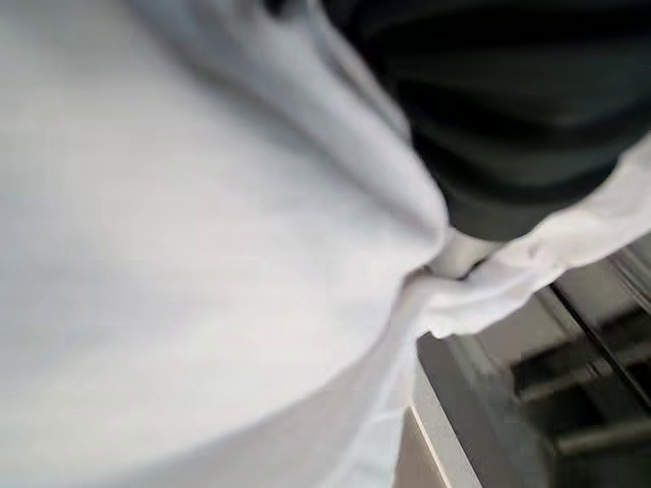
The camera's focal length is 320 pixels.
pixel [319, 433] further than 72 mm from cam yes
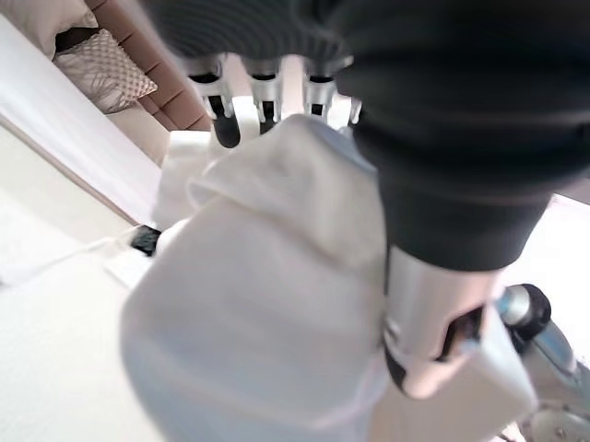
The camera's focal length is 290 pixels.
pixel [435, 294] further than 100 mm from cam no
